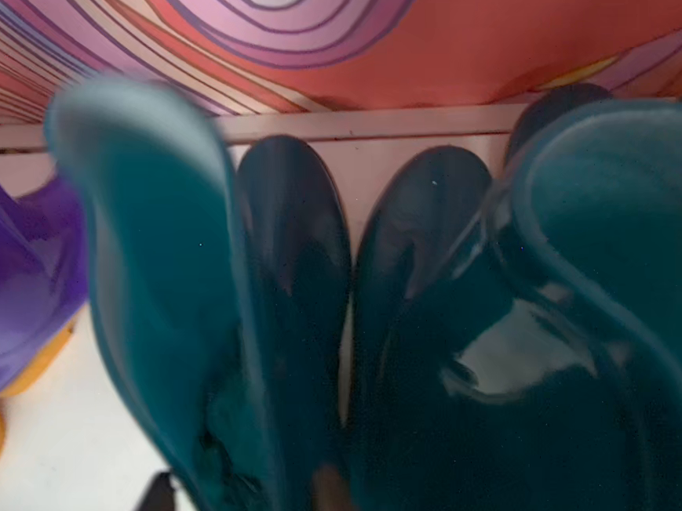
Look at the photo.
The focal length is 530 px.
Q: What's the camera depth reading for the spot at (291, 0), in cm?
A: 31.9 cm
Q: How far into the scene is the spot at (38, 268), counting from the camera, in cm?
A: 29.4 cm
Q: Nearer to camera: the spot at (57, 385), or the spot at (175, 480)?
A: The spot at (175, 480)
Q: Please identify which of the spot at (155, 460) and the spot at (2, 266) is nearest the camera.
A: The spot at (2, 266)
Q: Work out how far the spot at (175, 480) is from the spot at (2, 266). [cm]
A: 22.9 cm
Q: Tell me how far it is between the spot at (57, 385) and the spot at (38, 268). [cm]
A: 10.7 cm
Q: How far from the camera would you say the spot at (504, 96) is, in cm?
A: 41.0 cm
